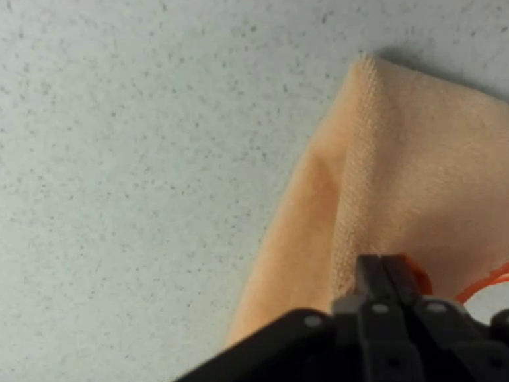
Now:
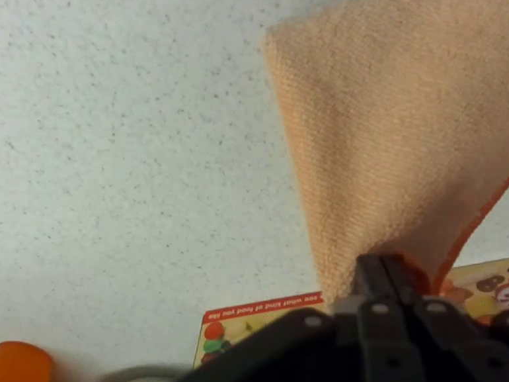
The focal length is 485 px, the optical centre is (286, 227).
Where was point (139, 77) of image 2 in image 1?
[123, 254]
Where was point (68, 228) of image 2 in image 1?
[33, 365]
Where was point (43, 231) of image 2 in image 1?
[7, 366]
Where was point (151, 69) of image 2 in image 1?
[135, 250]
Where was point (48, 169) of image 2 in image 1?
[25, 316]
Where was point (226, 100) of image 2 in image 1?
[196, 276]
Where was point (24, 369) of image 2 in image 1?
out of view
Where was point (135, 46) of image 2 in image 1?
[124, 233]
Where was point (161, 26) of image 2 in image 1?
[148, 221]
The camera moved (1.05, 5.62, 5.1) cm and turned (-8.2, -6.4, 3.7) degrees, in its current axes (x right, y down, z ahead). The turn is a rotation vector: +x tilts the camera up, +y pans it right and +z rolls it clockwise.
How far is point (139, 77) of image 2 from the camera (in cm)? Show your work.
Same point in image 1: (123, 254)
Lens distortion: small
With the camera's turn undone = (123, 254) rotated by (8.2, 6.4, -3.7) degrees = (181, 193)
Shift in y = 193 - 77 = 116 px
Pixels from centre = 193 - 227 = -34 px
Depth = (focal length * move down - pixels from centre * move ahead) / shift = (485 * 5.62 - (-34) * 5.1) / 116 = (2725.7 - (-173.4)) / 116 = 2899.1 / 116 = 25.0 cm
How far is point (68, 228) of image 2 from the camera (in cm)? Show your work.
Same point in image 1: (33, 365)
Lens distortion: small
With the camera's turn undone = (33, 365) rotated by (8.2, 6.4, -3.7) degrees = (111, 301)
Shift in y = 301 - 228 = 73 px
Pixels from centre = 301 - 227 = 74 px
Depth = (focal length * move down - pixels from centre * move ahead) / shift = (485 * 5.62 - 74 * 5.1) / 73 = (2725.7 - 377.4) / 73 = 2348.3 / 73 = 32.2 cm
